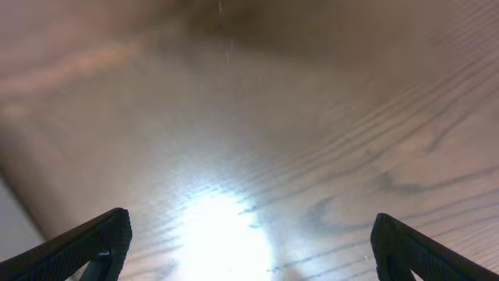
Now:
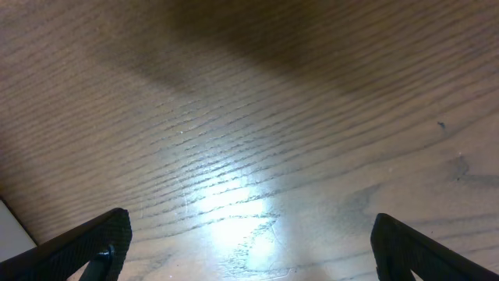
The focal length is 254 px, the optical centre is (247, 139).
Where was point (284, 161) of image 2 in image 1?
[256, 185]
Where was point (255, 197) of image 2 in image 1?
[238, 213]
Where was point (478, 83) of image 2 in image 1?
[387, 120]
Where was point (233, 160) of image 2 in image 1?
[219, 185]
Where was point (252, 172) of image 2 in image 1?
[234, 194]
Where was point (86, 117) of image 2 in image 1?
[109, 161]
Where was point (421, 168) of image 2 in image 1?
[358, 183]
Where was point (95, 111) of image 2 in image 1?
[116, 156]
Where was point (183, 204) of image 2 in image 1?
[183, 222]
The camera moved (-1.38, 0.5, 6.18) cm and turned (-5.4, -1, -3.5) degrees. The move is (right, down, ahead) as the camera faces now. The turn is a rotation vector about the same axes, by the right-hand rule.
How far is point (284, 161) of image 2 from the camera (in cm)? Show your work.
In image 1: (256, 185)
Lens distortion: small
With the camera's turn undone = (256, 185) rotated by (5.4, 1, 3.5) degrees = (258, 161)
Parallax in x = 258 - 284 = -26 px
Pixels from centre = 258 - 247 = 11 px
Depth = (focal length × move right - pixels from centre × move ahead) / parallax = (254 × (-1.38) - 11 × 6.18) / (-26) = (-350.52 - 67.98) / (-26) = -418.5 / (-26) = 16.1 cm
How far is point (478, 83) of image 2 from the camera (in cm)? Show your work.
In image 1: (387, 120)
Lens distortion: small
With the camera's turn undone = (387, 120) rotated by (5.4, 1, 3.5) degrees = (396, 104)
Parallax in x = 396 - 478 = -82 px
Pixels from centre = 396 - 247 = 149 px
Depth = (focal length × move right - pixels from centre × move ahead) / parallax = (254 × (-1.38) - 149 × 6.18) / (-82) = (-350.52 - 920.82) / (-82) = -1271.34 / (-82) = 15.5 cm
